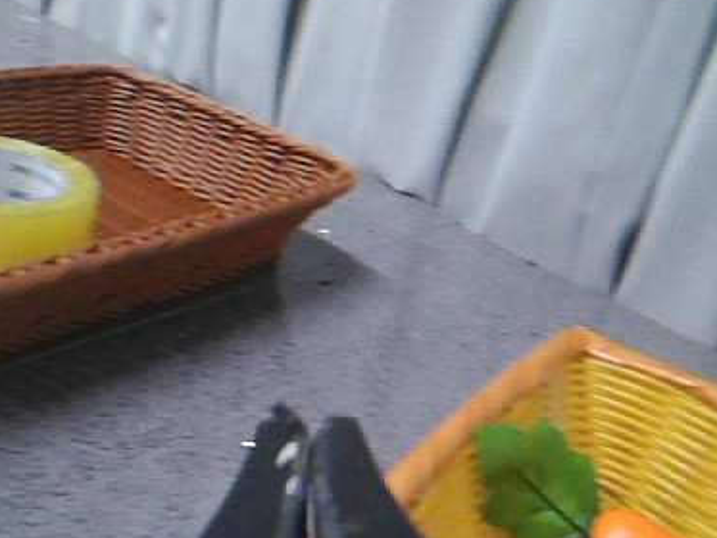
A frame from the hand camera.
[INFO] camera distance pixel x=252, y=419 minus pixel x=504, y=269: -9 inches
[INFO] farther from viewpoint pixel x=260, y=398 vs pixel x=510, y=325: pixel x=510, y=325
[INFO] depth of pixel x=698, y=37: 24 inches
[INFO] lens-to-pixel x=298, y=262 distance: 24 inches
